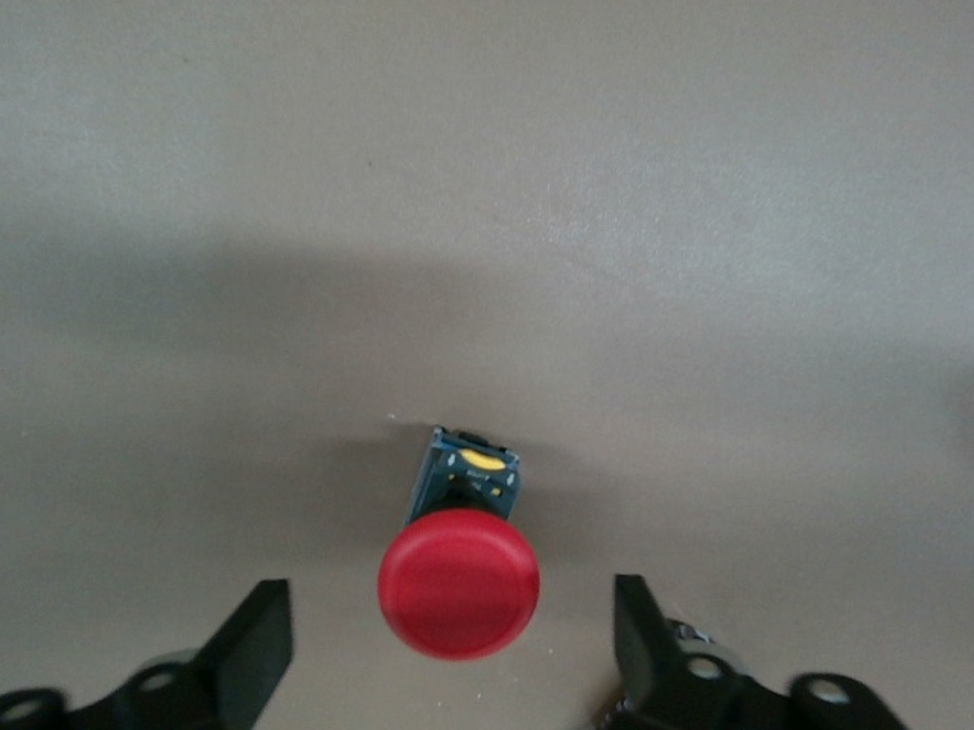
Q1. Relative move from jaws to the red button at x=458, y=574?
A1. right 0.3 cm / up 1.7 cm / back 2.6 cm

Q2. Sideways, where's the yellow button at x=478, y=460 compared to the fingertips?
A2. right 0.6 cm

Q3. how far forward along the approach axis is the yellow button at x=478, y=460 relative to the finger tips
A3. 1.1 cm

